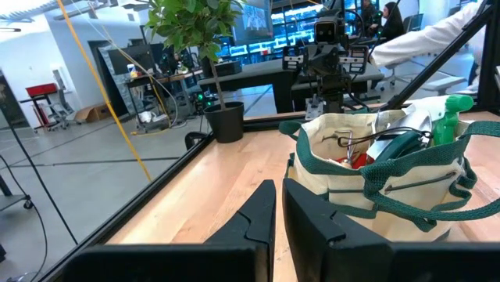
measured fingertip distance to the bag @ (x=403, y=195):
16 cm.
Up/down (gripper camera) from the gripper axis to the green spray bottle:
Up.
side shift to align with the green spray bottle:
Right by 17 cm.
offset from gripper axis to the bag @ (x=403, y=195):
Right by 12 cm and down by 6 cm.
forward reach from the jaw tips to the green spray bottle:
12 cm.
